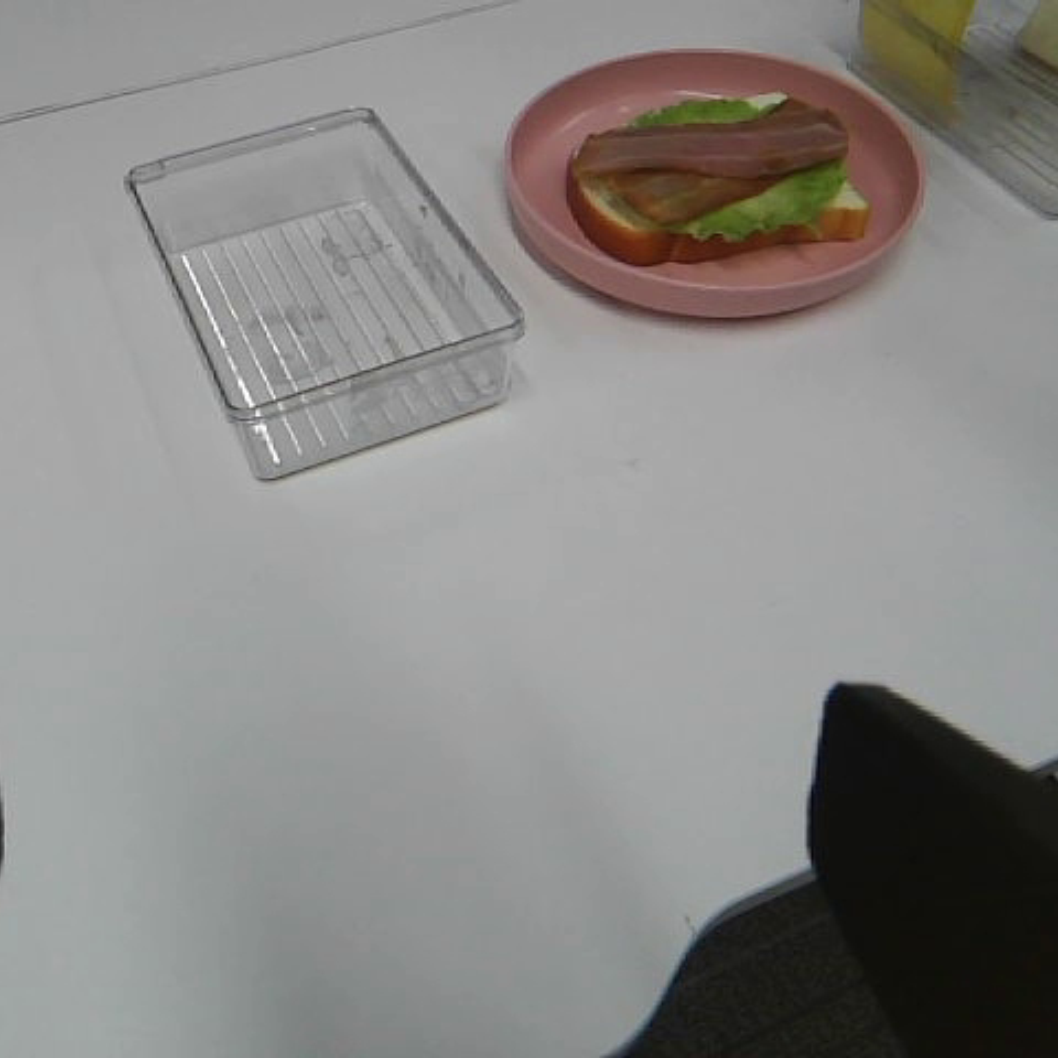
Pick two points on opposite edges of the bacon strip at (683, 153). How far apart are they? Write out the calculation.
Actual size ~ 13.1 cm
Edges: (579, 170), (842, 129)
Apparent size = sqrt((842 - 579)**2 + (170 - 129)**2) = 266 px
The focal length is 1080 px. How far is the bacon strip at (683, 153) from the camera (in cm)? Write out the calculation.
Distance from the camera = focal length * actual size / apparent size = 1080 * 13.1 / 266 = 53.2 cm
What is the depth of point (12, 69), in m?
0.707
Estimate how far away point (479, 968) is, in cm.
33.6
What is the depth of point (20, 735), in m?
0.396
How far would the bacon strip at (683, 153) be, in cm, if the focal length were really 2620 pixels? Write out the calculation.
Distance from the camera = focal length * actual size / apparent size = 2620 * 13.1 / 266 = 129.0 cm
